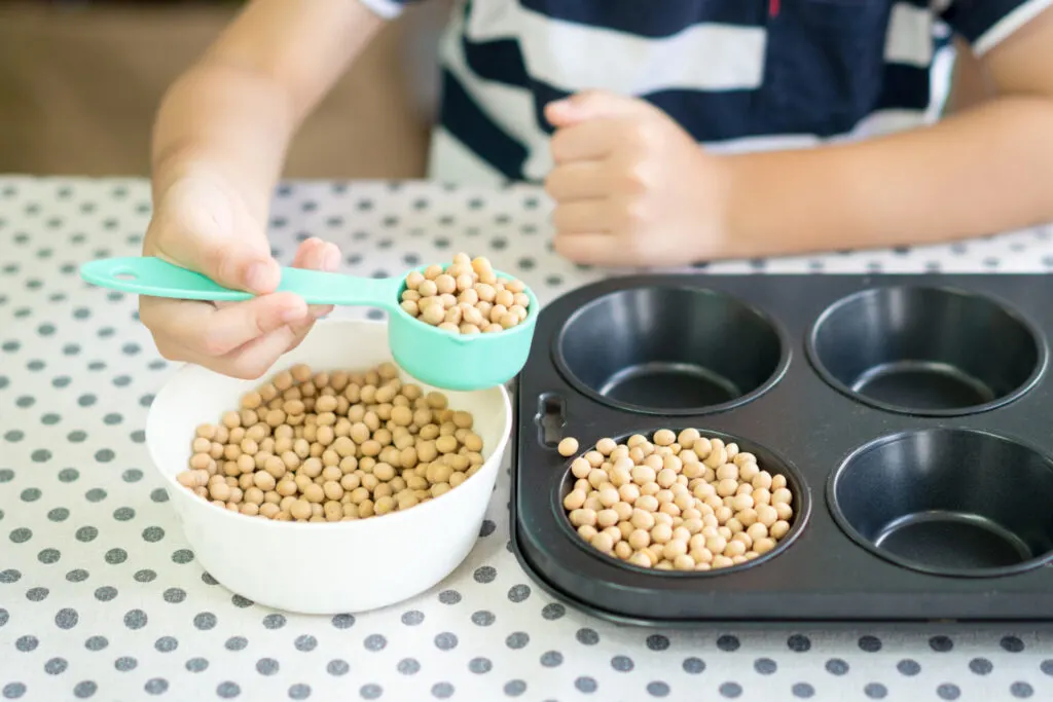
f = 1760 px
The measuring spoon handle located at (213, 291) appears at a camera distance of fifty centimetres.
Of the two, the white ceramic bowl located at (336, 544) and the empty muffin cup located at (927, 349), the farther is the empty muffin cup.
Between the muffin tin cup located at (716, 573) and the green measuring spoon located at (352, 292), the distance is thirteen centimetres.
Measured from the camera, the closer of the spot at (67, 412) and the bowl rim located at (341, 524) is the bowl rim located at (341, 524).
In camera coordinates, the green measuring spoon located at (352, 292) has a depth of fifty centimetres.
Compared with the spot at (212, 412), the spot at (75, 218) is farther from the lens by thirteen centimetres.
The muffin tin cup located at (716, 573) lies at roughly forty-six centimetres from the camera.
